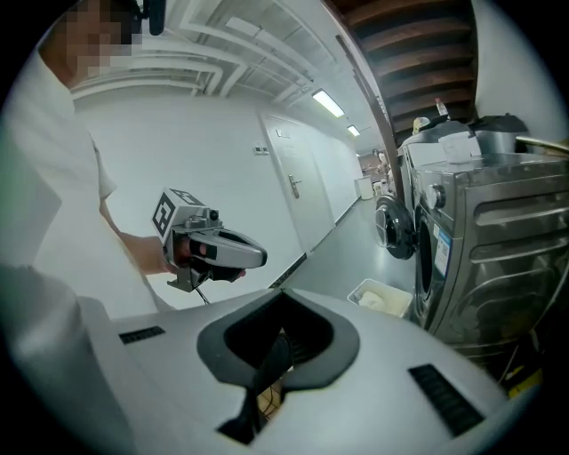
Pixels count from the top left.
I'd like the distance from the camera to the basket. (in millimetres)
771 mm

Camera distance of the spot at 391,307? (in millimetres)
684 mm

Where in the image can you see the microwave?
I'd need a view that shows the microwave, and this one doesn't.

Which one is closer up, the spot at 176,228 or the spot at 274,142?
The spot at 176,228

